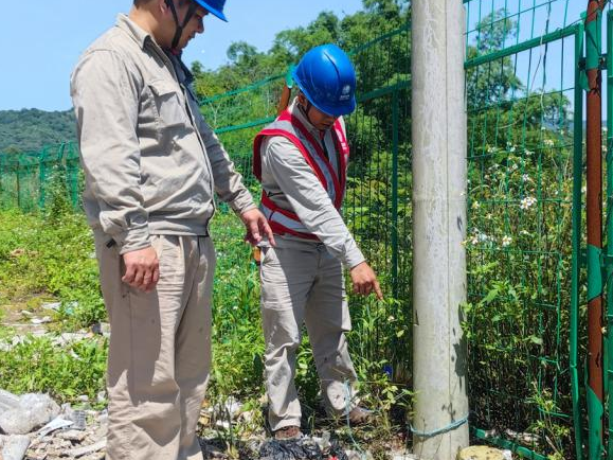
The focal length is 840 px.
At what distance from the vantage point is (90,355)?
5582mm

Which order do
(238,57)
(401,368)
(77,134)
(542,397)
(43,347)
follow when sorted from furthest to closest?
(238,57) > (43,347) > (401,368) > (542,397) > (77,134)

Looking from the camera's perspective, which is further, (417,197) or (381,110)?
(381,110)

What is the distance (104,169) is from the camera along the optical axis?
2927 millimetres

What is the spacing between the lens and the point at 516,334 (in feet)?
12.1

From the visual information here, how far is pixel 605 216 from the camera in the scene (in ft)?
10.5

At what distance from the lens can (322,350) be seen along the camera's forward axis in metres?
4.21

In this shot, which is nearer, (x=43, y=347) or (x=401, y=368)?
(x=401, y=368)

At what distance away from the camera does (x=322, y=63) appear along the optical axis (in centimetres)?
373

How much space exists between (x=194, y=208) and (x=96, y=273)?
6.12 meters

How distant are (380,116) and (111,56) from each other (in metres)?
1.94

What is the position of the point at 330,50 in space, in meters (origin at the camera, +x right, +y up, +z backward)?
(0.11, 0.81, -3.77)

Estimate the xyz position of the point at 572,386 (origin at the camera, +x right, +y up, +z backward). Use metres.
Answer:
(1.09, -0.64, -3.38)

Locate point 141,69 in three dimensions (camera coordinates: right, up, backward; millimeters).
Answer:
(-605, 590, -3111)

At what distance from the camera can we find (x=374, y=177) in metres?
4.73

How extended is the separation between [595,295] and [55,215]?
41.8ft

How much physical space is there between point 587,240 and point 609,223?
11 centimetres

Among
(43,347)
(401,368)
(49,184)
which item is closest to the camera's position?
(401,368)

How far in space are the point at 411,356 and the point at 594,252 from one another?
1265 millimetres

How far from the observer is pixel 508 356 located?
12.4ft

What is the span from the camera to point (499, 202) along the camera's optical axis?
3773 mm

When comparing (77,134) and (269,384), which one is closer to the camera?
(77,134)

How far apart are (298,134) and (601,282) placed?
5.01 ft
